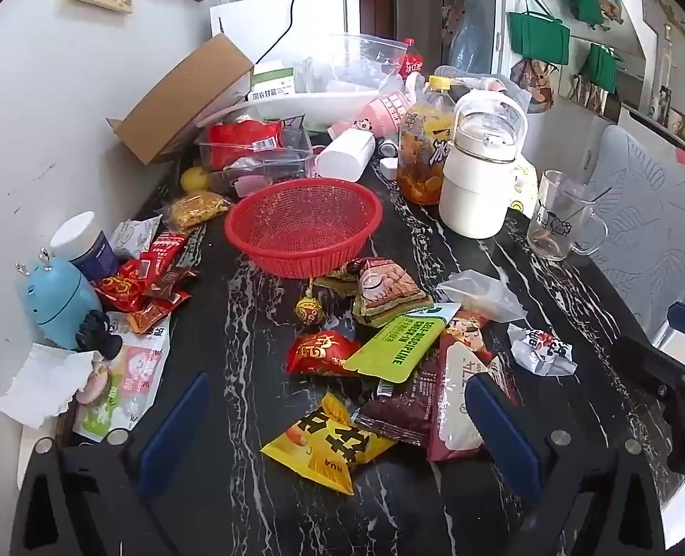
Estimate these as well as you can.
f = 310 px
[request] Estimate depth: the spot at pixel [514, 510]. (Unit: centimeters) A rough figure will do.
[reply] 15 cm
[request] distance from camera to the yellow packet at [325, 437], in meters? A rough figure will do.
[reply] 0.18 m
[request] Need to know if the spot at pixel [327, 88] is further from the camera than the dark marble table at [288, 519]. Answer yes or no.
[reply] yes
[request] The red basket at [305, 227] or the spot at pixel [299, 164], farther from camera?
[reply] the spot at pixel [299, 164]
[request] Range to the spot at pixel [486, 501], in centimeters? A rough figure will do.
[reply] 17 cm
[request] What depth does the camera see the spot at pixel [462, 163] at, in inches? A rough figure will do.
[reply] 13 in
